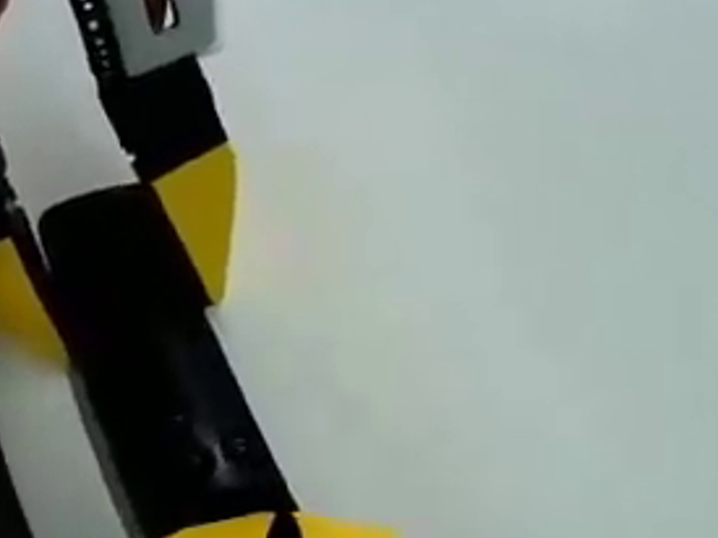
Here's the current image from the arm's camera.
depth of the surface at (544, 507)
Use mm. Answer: 147 millimetres
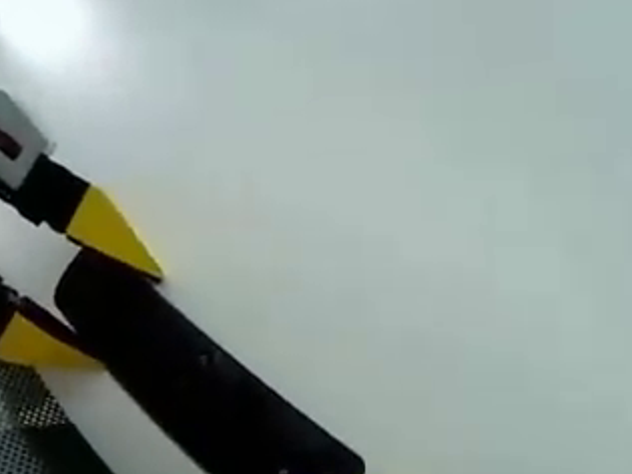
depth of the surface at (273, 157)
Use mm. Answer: 185 millimetres
